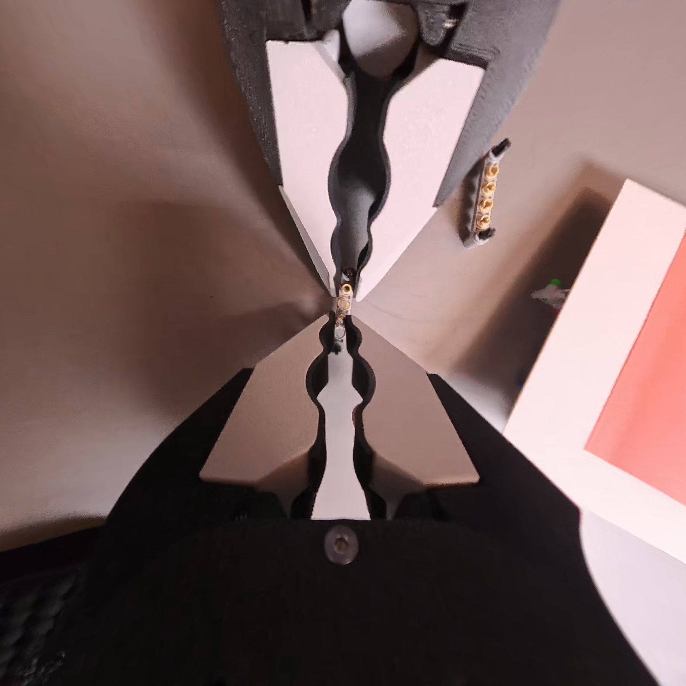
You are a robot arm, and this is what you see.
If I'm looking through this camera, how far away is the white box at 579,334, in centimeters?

13.7

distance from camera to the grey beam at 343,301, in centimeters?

15.3

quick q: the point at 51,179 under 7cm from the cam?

No

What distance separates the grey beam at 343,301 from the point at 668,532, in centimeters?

18.3

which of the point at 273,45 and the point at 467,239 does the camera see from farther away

point at 467,239

